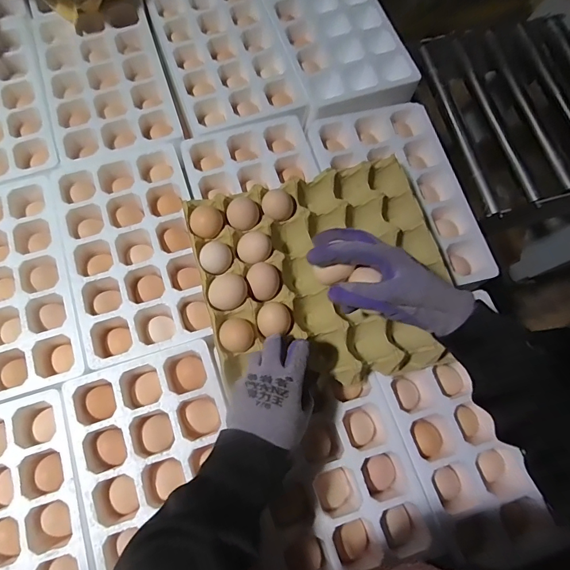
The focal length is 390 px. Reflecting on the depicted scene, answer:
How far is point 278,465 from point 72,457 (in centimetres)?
25.2

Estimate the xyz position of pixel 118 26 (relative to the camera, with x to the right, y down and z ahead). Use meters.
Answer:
(-0.287, -0.439, 0.661)

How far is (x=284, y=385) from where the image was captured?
36.7cm

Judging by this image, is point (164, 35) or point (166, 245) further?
point (164, 35)

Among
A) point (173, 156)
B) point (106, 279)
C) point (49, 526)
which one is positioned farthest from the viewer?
point (173, 156)

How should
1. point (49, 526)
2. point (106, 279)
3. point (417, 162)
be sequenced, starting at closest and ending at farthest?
point (49, 526)
point (106, 279)
point (417, 162)

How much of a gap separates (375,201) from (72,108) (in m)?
0.486

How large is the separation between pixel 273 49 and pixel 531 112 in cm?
52.4

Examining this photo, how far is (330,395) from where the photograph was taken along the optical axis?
1.547 ft

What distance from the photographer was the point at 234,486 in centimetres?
30.6

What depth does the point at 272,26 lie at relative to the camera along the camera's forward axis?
68.5cm

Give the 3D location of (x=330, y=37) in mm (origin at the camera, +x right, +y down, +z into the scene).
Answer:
(72, -413, 689)

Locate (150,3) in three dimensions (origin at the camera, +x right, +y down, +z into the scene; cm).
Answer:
(-23.5, -48.4, 67.9)

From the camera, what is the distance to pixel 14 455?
0.408 metres

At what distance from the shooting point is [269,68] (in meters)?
0.663

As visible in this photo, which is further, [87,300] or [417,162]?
[417,162]

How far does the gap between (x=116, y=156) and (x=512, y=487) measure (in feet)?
2.239

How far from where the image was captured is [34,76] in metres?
0.592

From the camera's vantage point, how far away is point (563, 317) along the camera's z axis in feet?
5.254

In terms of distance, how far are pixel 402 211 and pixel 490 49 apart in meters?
0.616

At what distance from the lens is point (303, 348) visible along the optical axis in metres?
0.391

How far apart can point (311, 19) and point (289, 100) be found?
18.1cm

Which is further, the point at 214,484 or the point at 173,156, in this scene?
the point at 173,156
